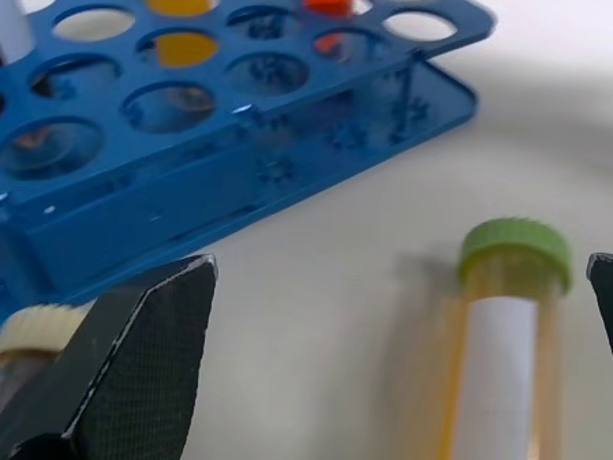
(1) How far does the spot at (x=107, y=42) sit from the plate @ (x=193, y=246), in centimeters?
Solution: not in frame
(2) From the camera, how far is the spot at (x=474, y=400), in centimeters?
Solution: around 12.7 centimeters
(3) At which pixel can you see a cream-capped tube, and how far away, in centimeters?
Solution: (x=22, y=335), 12.4 centimeters
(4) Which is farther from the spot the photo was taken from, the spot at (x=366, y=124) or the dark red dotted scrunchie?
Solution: dark red dotted scrunchie not visible
